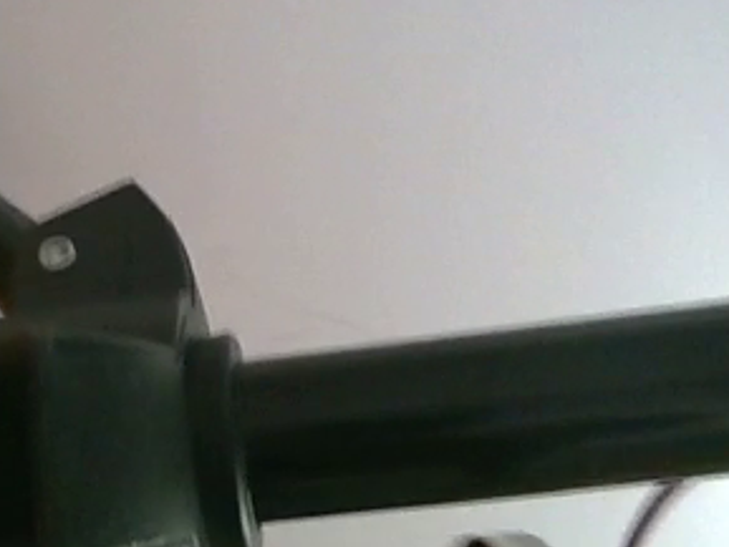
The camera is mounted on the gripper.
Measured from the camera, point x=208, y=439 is 9.7 cm away.
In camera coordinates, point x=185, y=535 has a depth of 9.2 cm.
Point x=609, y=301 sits 66.7 cm from the camera.
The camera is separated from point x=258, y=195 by 64.5 cm.
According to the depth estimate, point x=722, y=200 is 66.3 cm from the camera.
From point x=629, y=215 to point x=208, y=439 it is 59.3 cm.
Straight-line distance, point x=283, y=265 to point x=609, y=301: 20.9 cm.
